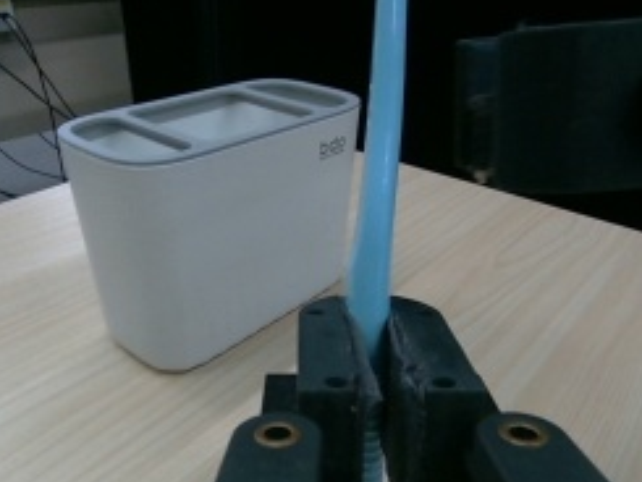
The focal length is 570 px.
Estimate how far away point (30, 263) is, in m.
0.372
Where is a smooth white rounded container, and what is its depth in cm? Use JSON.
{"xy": [210, 168], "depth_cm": 23.2}
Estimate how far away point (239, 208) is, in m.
0.256
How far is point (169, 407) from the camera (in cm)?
26.8
